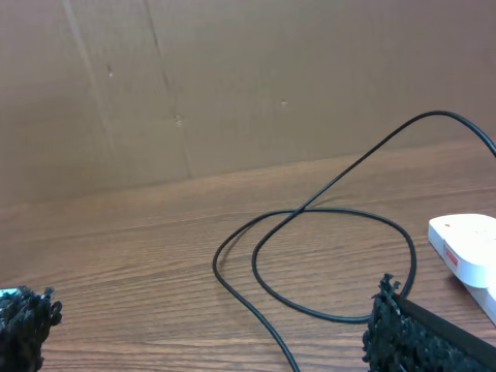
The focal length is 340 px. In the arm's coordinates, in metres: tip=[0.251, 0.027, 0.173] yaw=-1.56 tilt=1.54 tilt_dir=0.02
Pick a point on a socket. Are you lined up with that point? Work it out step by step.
Socket: at (495, 258)
Going straight down, the gripper lands: below the picture
Error right in the picture ≈ 0.191 m
Error up in the picture ≈ 0.135 m
Picture right, in the arm's axes = (cos(yaw), sin(yaw)) = (cos(-1.56), sin(-1.56)) = (0.011, -1.000)
Picture up, in the arm's axes = (-sin(yaw), cos(yaw)) = (1.000, 0.011)
Move = error right × picture right + error up × picture up = 0.191 × (0.011, -1.000) + 0.135 × (1.000, 0.011) = (0.137, -0.190) m
Target = tip + move = (0.251, 0.027) + (0.137, -0.190) = (0.388, -0.163) m
Distance to move = √(0.137² + (-0.190)²) = 0.234 m
Lined up (within 0.02 m)? 0.234 ≥ 0.02, so no
